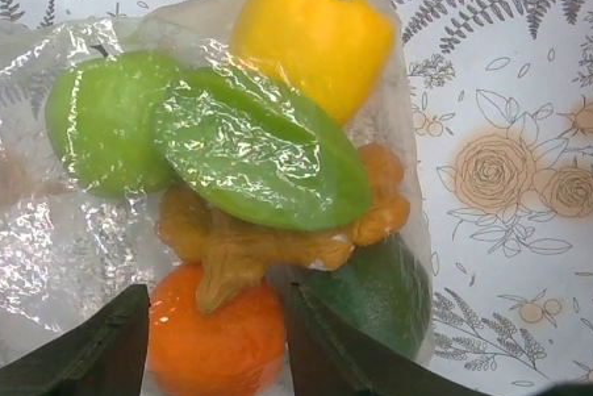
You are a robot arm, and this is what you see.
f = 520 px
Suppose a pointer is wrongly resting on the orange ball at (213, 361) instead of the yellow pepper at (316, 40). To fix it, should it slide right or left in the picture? right
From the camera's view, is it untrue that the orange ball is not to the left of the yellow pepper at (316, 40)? yes
